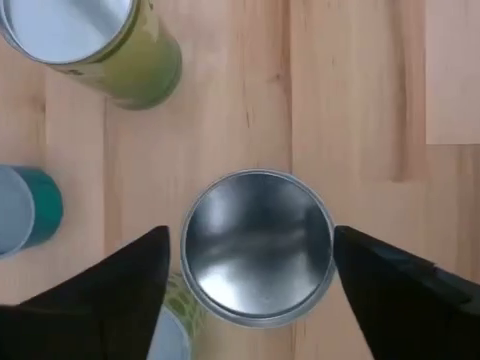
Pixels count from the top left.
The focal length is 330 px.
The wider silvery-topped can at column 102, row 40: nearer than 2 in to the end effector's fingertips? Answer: No.
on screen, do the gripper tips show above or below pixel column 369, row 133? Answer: Below.
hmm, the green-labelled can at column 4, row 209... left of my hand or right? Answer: left
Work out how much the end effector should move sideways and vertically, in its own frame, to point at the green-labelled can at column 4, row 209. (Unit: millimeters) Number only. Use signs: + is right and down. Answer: -164, 39
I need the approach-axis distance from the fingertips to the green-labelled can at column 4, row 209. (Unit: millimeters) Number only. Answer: 105
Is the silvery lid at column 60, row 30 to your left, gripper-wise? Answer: Yes.
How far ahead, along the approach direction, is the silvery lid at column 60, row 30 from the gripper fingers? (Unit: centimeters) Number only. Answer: 6.2
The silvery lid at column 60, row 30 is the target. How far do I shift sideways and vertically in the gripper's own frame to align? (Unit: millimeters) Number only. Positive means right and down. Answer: -85, -69
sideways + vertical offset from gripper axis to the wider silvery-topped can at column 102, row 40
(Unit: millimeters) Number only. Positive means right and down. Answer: -65, -64
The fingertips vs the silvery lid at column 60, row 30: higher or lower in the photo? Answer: Lower.
